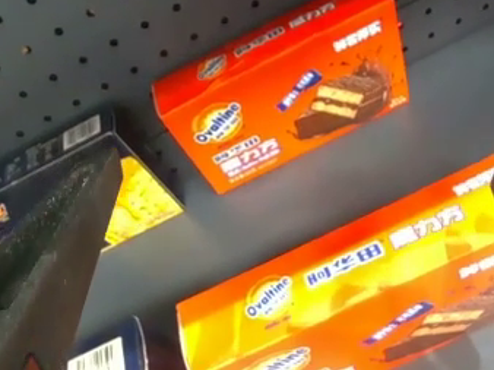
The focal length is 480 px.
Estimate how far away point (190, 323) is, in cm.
22.0
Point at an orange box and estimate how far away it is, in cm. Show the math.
Position in the image: (300, 81)
Edge pixels: (180, 143), (397, 32)
Size in the image = √((397 - 180)² + (143 - 32)²) = 244 px
Real size ≈ 17.2 cm
Depth = focal length · real size / size in the image = 480 · 17.2 / 244 = 33.8 cm
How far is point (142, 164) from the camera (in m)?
0.358
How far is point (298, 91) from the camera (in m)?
0.347
